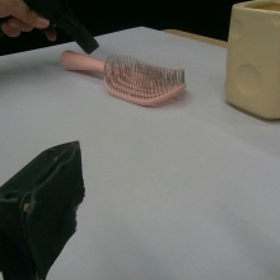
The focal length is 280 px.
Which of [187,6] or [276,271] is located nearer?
[276,271]

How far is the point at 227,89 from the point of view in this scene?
314 mm

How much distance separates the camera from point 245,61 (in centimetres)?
27.7

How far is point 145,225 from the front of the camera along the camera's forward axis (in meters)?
0.192

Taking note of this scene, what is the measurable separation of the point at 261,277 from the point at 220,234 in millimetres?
36

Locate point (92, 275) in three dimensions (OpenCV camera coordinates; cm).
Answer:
(-2.8, 8.1, 16.6)

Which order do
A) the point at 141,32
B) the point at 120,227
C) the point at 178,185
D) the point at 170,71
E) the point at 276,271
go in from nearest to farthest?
the point at 276,271 < the point at 120,227 < the point at 178,185 < the point at 170,71 < the point at 141,32

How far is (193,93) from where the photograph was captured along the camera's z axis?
0.363m

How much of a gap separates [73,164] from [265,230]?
149mm

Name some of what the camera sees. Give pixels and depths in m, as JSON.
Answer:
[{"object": "cup", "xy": [277, 56], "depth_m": 0.247}, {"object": "hairbrush", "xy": [145, 83], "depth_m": 0.363}]

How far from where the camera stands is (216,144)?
263 mm

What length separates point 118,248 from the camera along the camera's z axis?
179 millimetres

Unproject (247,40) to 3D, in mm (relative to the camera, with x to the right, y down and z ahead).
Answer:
(107, -99, 266)

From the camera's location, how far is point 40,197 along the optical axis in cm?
6.8

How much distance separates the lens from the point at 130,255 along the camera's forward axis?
175mm

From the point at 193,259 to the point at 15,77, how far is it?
1.347 feet

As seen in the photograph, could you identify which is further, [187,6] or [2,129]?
[187,6]

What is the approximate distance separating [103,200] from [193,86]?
232mm
